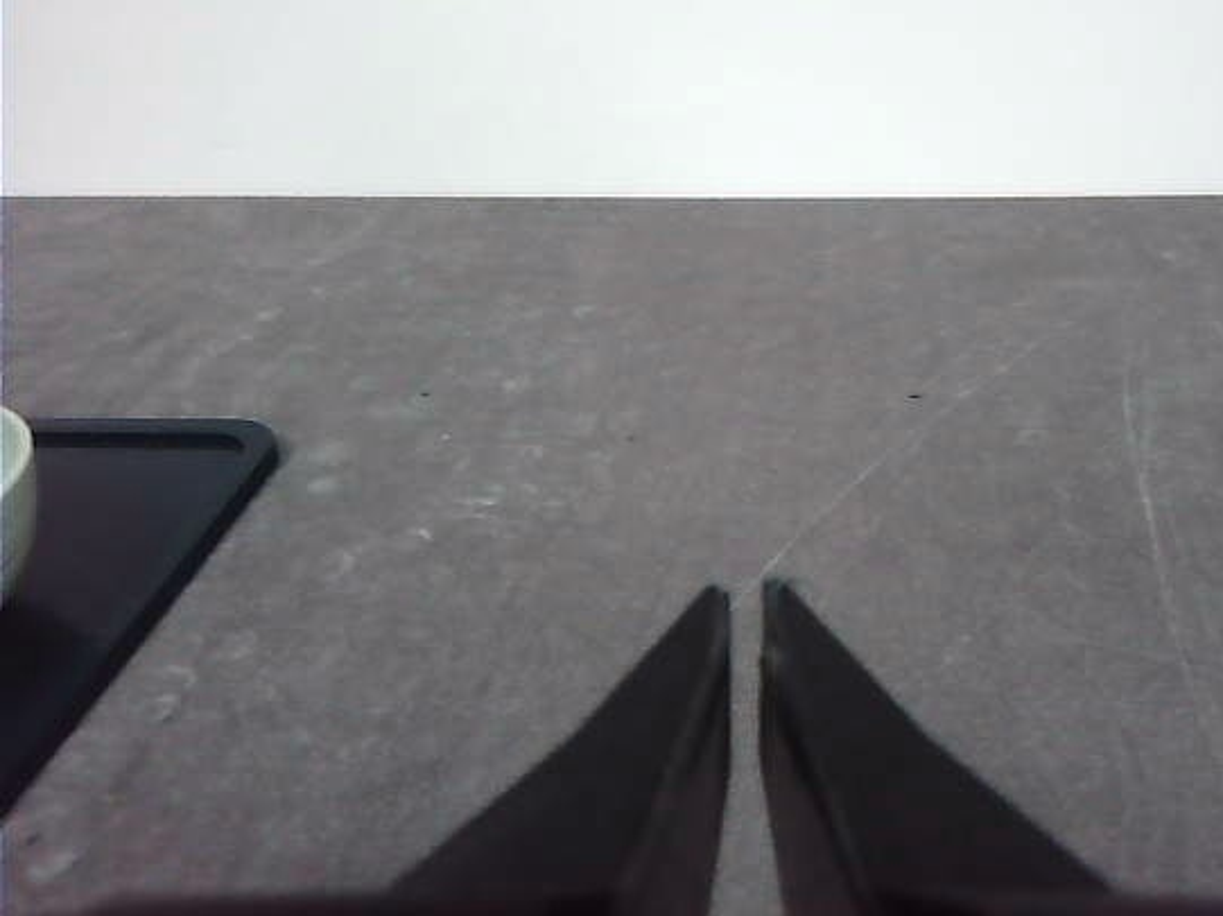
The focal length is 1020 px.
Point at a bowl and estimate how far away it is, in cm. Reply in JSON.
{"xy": [12, 503], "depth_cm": 29.9}
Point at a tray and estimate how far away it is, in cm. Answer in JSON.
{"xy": [125, 512], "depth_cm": 38.5}
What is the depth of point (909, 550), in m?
0.369
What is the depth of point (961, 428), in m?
0.445
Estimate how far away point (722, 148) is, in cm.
71.7
